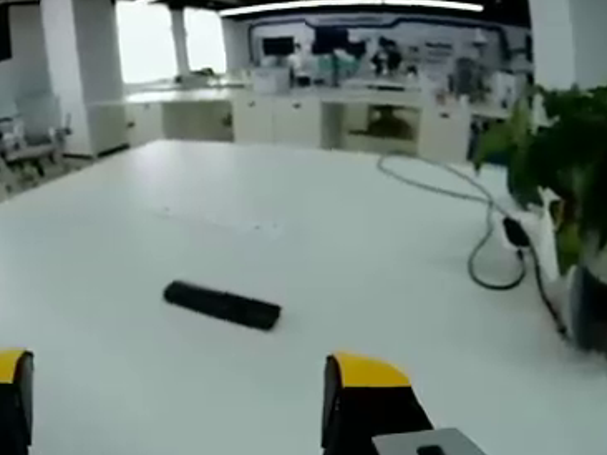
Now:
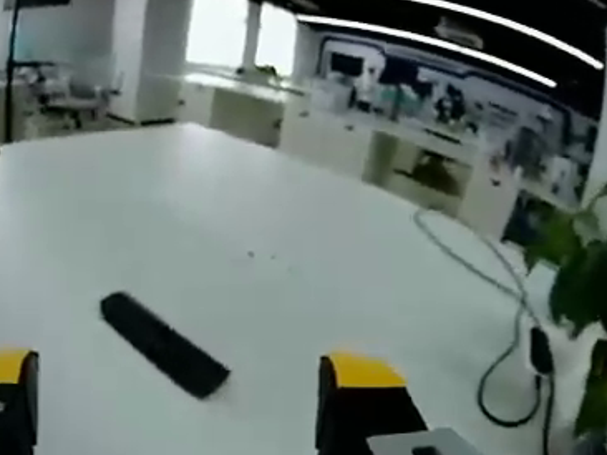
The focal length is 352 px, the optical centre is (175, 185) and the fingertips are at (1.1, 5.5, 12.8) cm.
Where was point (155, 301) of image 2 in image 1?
[198, 280]
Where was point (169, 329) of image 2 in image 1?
[221, 293]
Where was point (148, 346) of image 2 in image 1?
[211, 309]
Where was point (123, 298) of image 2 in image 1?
[178, 284]
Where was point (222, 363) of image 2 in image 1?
[272, 303]
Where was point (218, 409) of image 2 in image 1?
[280, 334]
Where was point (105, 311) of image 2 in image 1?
[169, 296]
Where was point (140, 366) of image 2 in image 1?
[206, 324]
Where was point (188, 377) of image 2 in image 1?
[249, 319]
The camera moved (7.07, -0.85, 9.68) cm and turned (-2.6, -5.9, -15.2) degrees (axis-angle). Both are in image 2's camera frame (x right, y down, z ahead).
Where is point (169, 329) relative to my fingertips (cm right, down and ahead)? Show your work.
In image 1: (221, 293)
Lens distortion: small
With the camera's turn undone = (221, 293) rotated by (2.6, 5.9, 15.2) degrees = (229, 290)
Disparity in x = 229 - 169 = 60 px
Pixels from centre = 229 - 175 = 54 px
Depth = (focal length * move right - pixels from centre * move ahead) / disparity = (352 * 7.07 - 54 * 9.68) / 60 = (2488.64 - 522.72) / 60 = 1965.92 / 60 = 32.8 cm
Right of the camera ~ -0.6 cm
Down from the camera ~ 14.3 cm
Offset = (right, down, depth) - fingertips = (-0.6, 14.3, 32.8) - (1.1, 5.5, 12.8) = (-1.7, 8.8, 20.0) cm
Would the fingertips close on that exact spot? no
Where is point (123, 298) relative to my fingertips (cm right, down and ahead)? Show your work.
In image 1: (178, 284)
Lens distortion: small
With the camera's turn undone = (178, 284) rotated by (2.6, 5.9, 15.2) degrees = (190, 269)
Disparity in x = 190 - 123 = 67 px
Pixels from centre = 190 - 175 = 15 px
Depth = (focal length * move right - pixels from centre * move ahead) / disparity = (352 * 7.07 - 15 * 9.68) / 67 = (2488.64 - 145.2) / 67 = 2343.44 / 67 = 35.0 cm
Right of the camera ~ -5.4 cm
Down from the camera ~ 11.7 cm
Offset = (right, down, depth) - fingertips = (-5.4, 11.7, 35.0) - (1.1, 5.5, 12.8) = (-6.5, 6.2, 22.2) cm
Would the fingertips close on that exact spot? no
